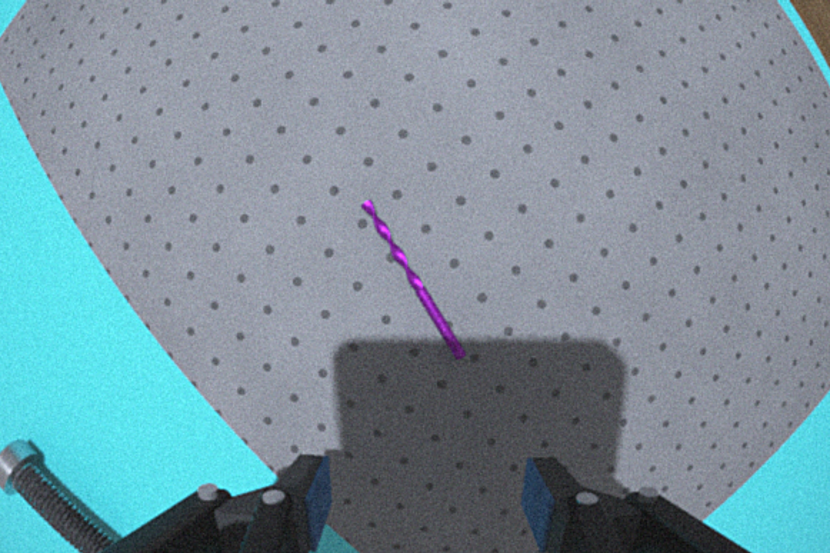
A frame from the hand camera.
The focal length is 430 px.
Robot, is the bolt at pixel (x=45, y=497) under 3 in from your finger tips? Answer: No
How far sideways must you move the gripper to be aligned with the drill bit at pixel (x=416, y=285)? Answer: Left 0.1 in
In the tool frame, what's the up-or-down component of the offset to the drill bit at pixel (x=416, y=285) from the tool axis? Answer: Up 1.9 in
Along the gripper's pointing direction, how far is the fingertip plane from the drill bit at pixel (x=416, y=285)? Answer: About 0.7 in
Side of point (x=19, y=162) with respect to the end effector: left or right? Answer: Left
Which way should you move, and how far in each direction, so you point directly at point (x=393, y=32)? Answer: Left 0.4 in; up 4.9 in
